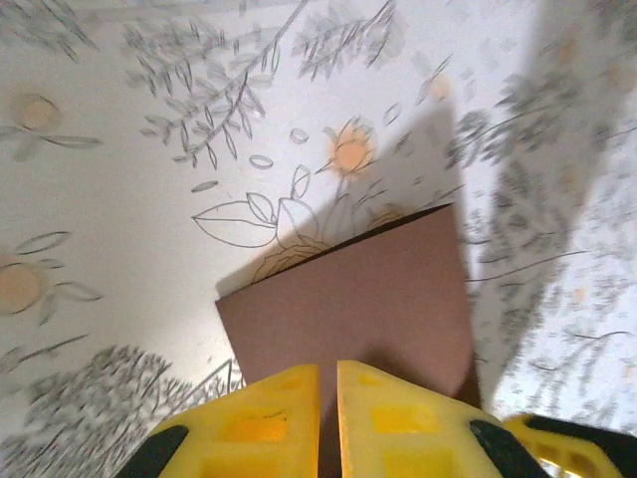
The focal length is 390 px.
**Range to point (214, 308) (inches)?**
4.6 in.

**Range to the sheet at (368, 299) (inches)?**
5.6 in.

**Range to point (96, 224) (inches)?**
3.9 in.

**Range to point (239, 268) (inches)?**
4.7 in.

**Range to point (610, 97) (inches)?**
8.5 in.

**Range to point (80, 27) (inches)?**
3.7 in.

